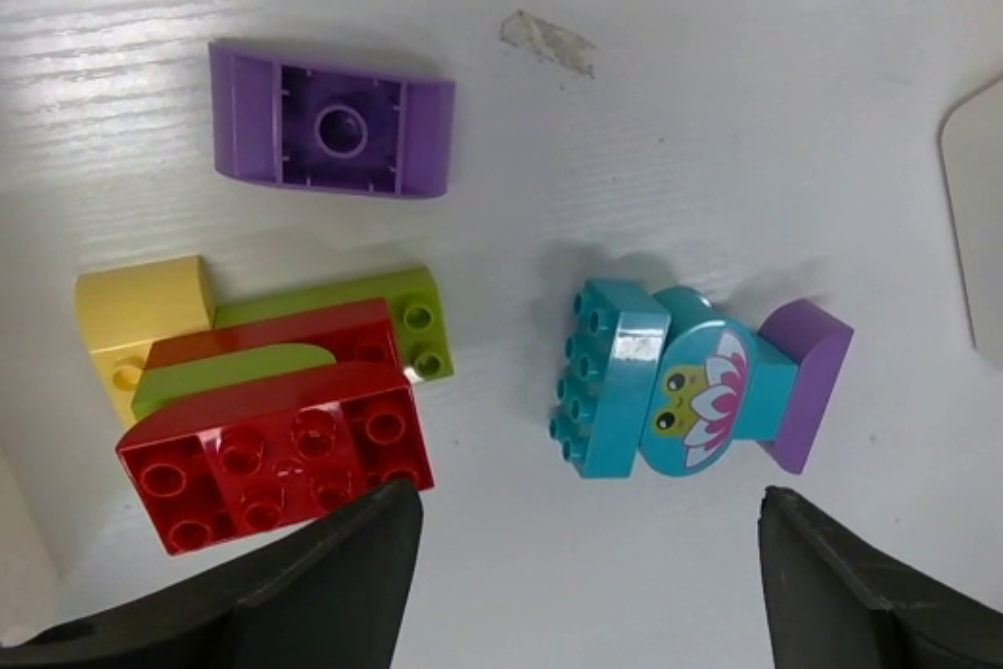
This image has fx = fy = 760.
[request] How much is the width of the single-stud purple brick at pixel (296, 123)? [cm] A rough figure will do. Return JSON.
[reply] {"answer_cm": 3}
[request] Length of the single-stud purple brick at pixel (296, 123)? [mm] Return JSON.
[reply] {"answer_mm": 60}
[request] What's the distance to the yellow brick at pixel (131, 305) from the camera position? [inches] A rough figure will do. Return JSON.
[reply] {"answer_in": 8}
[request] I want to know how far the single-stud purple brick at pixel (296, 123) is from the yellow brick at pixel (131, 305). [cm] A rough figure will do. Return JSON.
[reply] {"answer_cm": 7}
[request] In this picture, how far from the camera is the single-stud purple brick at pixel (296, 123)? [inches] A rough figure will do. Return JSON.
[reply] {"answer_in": 8}
